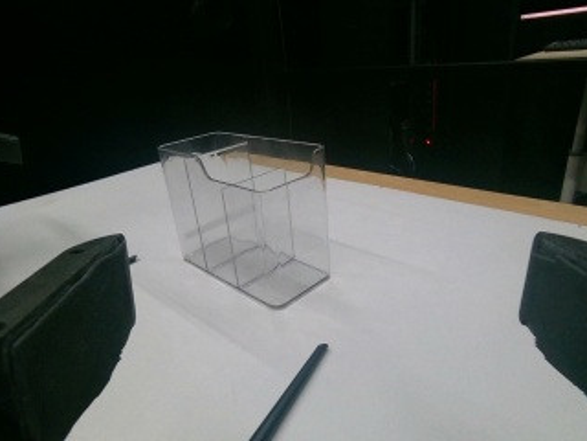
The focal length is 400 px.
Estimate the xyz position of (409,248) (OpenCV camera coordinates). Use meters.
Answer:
(0.098, 0.024, 0.336)

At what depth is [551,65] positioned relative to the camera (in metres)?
0.956

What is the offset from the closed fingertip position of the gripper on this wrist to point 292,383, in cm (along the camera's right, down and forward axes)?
(-0.8, 7.5, 9.2)

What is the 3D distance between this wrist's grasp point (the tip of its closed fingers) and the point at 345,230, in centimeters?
26.8

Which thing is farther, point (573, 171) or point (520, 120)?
point (520, 120)

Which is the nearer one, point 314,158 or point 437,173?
point 314,158

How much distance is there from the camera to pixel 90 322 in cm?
7.3

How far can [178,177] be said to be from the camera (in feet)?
0.997

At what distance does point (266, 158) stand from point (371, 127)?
5.114 ft

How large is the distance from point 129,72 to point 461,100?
1.421 m

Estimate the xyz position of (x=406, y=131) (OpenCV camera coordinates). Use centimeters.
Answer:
(54.1, -42.7, 191.6)

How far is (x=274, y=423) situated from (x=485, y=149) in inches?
68.87

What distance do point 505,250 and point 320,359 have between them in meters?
0.193

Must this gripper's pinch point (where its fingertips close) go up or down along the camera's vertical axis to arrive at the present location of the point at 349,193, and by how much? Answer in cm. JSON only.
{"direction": "up", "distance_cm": 4.0}

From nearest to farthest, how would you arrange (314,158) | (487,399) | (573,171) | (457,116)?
1. (487,399)
2. (314,158)
3. (573,171)
4. (457,116)

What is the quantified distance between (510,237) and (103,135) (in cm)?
74.0

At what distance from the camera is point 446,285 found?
0.284 m

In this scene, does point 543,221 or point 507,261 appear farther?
point 543,221

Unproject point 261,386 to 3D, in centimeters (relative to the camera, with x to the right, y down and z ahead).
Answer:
(-1.7, 8.8, 21.1)

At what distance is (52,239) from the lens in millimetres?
413

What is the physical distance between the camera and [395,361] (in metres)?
0.221

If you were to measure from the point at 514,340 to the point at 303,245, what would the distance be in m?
0.138

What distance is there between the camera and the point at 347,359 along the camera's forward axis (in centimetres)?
22.4

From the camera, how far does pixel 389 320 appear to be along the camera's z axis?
253 millimetres

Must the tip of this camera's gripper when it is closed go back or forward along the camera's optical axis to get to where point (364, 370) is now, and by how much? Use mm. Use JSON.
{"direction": "forward", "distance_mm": 104}

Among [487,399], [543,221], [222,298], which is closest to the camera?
[487,399]

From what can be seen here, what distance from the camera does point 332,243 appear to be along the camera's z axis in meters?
0.355
